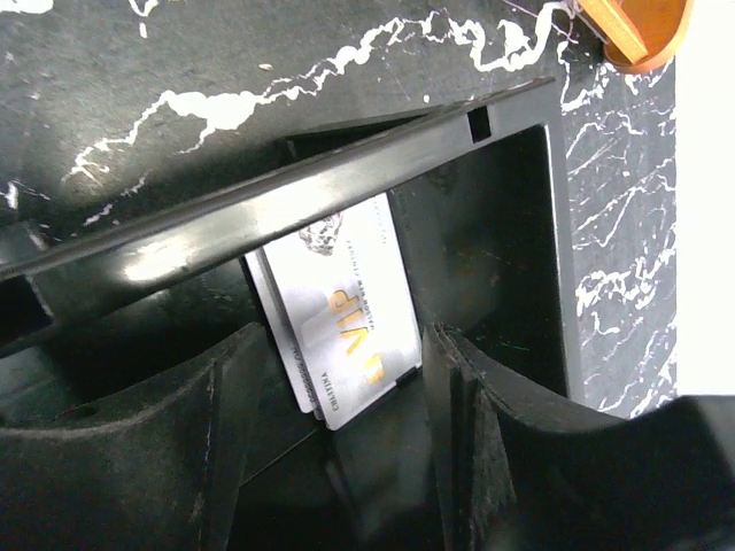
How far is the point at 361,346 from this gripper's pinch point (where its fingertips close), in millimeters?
33

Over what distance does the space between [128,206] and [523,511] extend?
125 mm

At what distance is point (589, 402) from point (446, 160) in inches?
12.25

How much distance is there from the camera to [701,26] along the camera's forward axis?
0.332m

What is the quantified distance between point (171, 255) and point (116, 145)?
8.0 cm

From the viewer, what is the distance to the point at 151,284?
6.5 cm

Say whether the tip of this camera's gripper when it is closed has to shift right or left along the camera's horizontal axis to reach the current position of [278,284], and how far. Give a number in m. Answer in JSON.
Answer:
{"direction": "left", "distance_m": 0.022}

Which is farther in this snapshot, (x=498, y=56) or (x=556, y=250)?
(x=498, y=56)

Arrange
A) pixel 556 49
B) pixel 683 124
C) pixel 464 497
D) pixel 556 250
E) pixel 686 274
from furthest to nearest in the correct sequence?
pixel 686 274
pixel 683 124
pixel 556 49
pixel 556 250
pixel 464 497

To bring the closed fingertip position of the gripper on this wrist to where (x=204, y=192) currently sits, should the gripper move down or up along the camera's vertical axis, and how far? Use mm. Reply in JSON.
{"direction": "up", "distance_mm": 44}

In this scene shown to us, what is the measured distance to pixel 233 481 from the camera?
0.356 feet

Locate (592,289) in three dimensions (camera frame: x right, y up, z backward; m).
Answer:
(0.156, -0.007, -0.313)

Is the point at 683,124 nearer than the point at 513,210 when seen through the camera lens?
No

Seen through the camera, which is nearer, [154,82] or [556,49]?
[154,82]

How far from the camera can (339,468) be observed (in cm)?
17.6

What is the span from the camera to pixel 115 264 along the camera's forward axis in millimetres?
62

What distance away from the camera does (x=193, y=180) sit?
5.48 inches

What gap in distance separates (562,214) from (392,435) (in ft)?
0.375

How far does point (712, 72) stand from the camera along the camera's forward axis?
0.343 metres

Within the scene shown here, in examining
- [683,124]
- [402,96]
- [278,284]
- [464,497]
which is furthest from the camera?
[683,124]

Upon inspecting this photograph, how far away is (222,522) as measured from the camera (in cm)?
10.0

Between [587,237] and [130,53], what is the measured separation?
27.4cm

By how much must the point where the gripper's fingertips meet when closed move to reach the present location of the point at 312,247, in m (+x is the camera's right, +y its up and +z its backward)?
(-0.011, 0.028, -0.010)

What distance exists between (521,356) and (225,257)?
115 millimetres

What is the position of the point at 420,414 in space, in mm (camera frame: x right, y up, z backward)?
(23, -59, -197)

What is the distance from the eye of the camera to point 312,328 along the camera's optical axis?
166mm

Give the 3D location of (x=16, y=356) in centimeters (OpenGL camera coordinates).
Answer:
(-9.3, -2.0, -11.9)
